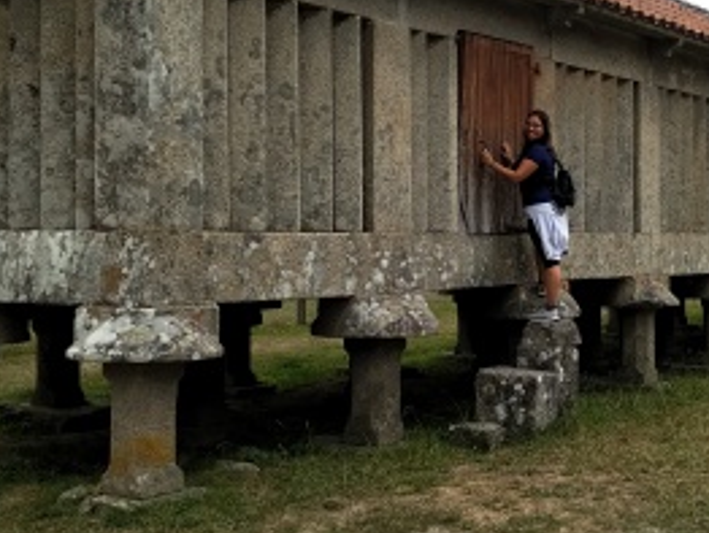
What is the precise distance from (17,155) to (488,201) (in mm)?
3808

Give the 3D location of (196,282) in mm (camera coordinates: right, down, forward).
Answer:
(-913, 92, 7095)

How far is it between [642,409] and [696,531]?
13.9 ft

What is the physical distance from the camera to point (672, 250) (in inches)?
484

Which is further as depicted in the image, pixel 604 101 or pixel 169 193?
pixel 604 101

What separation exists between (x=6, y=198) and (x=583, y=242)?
5.23m

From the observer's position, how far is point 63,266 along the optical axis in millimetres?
7188

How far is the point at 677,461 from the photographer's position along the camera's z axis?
25.8ft

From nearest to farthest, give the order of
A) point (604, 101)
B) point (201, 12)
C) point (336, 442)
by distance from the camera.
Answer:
point (201, 12) → point (336, 442) → point (604, 101)

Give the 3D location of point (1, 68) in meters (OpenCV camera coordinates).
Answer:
(-2.24, -1.27, 7.88)

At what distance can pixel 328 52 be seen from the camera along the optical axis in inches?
318

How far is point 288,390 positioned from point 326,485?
4669mm

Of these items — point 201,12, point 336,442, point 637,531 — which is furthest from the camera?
point 336,442

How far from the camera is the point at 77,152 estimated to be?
723 cm

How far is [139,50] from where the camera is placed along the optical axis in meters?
6.83

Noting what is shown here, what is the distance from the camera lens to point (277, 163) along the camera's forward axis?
7755 millimetres

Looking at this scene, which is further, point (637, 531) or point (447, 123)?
point (447, 123)

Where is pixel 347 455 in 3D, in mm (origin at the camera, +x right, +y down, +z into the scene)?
(-37, 1301, 8267)

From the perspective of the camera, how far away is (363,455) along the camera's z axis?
27.0 ft

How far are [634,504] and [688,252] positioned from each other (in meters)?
6.44

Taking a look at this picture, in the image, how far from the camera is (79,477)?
7.93 metres

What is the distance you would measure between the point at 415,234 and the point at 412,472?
1.94m

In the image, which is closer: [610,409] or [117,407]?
[117,407]
